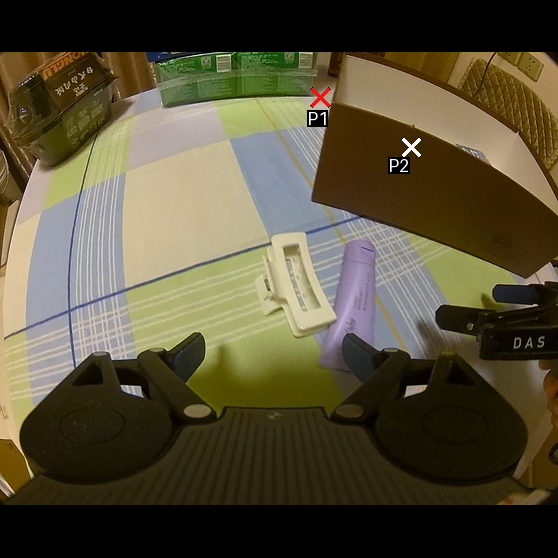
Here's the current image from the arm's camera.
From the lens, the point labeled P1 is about thirty-nine centimetres away.
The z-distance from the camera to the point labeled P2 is seventeen centimetres.
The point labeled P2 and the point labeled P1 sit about thirty-one centimetres from each other.
